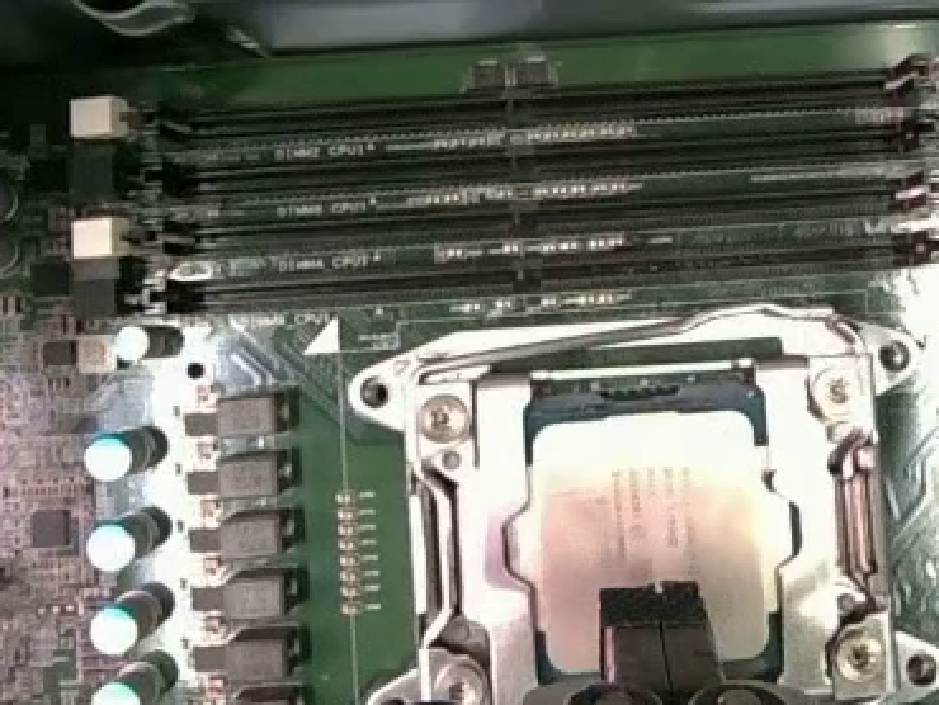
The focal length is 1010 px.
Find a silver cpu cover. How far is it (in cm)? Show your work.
Pixel: (734, 483)
Edge pixels: (412, 537), (881, 511)
Apparent size = sqrt((881 - 412)^2 + (537 - 511)^2) = 470 px
True size: about 8.2 cm
Depth = focal length * true size / apparent size = 1010 * 8.2 / 470 = 17.6 cm
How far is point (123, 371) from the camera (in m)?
0.179
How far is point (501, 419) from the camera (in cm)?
17.5
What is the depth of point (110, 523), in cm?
16.9
